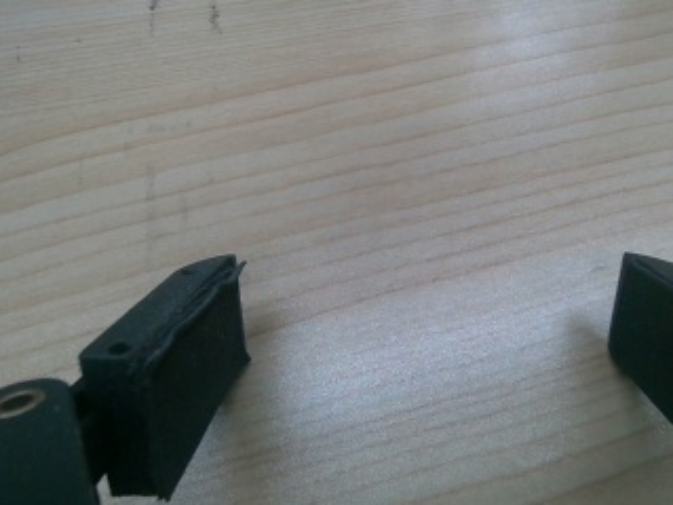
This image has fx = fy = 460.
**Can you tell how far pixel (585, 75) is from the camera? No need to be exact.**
roughly 0.14m

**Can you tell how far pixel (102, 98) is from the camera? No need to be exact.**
roughly 0.15m

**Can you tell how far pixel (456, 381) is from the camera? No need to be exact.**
roughly 0.10m

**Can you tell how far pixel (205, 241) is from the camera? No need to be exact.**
roughly 0.12m

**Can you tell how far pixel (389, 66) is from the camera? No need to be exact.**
roughly 0.14m

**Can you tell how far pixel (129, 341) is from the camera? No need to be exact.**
roughly 0.06m

